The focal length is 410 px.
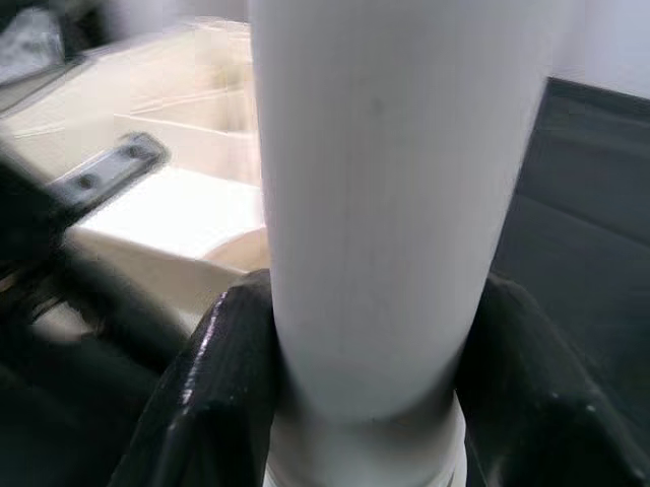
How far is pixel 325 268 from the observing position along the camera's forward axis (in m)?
0.057

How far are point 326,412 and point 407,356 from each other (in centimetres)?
1.8

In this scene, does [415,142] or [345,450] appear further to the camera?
[345,450]

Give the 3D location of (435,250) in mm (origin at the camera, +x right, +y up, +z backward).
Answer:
(15, -2, -55)

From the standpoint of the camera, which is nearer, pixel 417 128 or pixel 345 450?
pixel 417 128

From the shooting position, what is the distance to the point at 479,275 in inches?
2.42

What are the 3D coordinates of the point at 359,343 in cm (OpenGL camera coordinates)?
(0.5, -1.6, -6.0)

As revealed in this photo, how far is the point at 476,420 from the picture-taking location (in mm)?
68

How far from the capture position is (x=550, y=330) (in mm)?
64

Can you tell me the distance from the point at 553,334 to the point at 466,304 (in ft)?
0.047

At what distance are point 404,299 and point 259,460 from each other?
0.035 metres

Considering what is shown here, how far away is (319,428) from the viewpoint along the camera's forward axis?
0.071 metres

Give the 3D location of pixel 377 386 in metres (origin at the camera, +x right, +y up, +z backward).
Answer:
(0.008, -0.023, -0.063)

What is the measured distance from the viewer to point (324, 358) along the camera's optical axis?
6.3cm

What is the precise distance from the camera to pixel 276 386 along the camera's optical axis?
0.239 feet

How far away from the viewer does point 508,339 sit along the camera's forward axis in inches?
2.44

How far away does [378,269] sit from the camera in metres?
0.055

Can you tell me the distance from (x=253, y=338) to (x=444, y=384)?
0.033 meters

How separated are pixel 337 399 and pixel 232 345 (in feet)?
0.063
